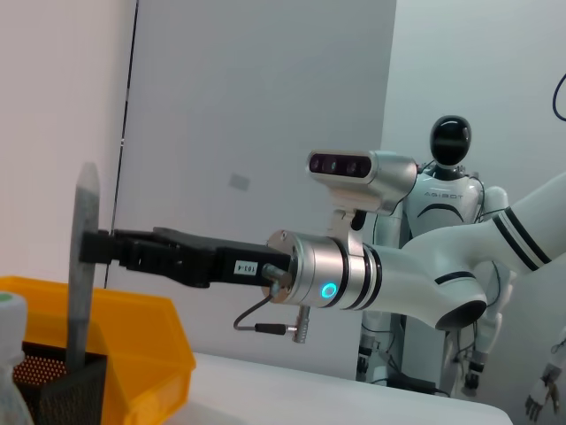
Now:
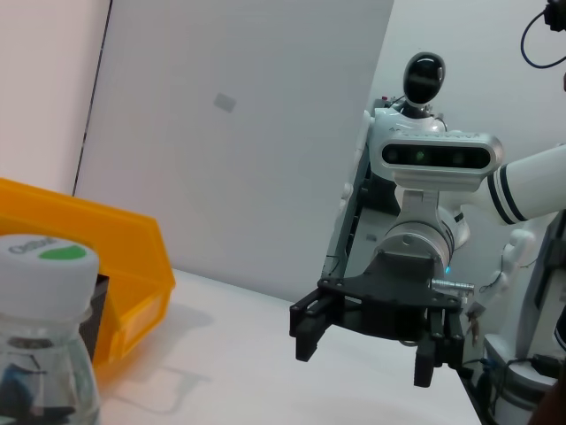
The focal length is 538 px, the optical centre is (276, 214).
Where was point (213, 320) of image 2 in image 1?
[245, 402]
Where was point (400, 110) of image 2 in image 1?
[432, 174]
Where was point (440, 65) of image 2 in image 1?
[465, 125]
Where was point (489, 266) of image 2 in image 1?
[559, 323]
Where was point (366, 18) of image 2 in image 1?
[364, 83]
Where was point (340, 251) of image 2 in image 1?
[395, 326]
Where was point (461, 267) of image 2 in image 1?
[528, 329]
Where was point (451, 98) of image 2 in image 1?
[483, 156]
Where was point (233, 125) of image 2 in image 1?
[250, 202]
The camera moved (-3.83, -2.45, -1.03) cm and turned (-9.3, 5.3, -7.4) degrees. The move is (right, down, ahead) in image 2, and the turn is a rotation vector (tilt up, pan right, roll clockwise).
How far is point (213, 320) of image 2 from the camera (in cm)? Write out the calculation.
In image 1: (245, 402)
Lens distortion: small
Corrected for the turn = (245, 402) rotated by (9.3, -5.3, 7.4) degrees = (179, 302)
Parallax in x = 179 - 213 = -34 px
Pixels from centre = 179 - 276 = -97 px
Depth = (focal length * move right - pixels from centre * move ahead) / parallax = (538 * (-3.83) - (-97) * (-1.03)) / (-34) = (-2060.54 - 99.91) / (-34) = -2160.45 / (-34) = 63.5 cm
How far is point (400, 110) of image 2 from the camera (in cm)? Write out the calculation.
In image 1: (432, 174)
Lens distortion: small
Corrected for the turn = (432, 174) rotated by (9.3, -5.3, 7.4) degrees = (392, 104)
Parallax in x = 392 - 400 = -8 px, too small to triangulate
Depth by eye: about 222.5 cm
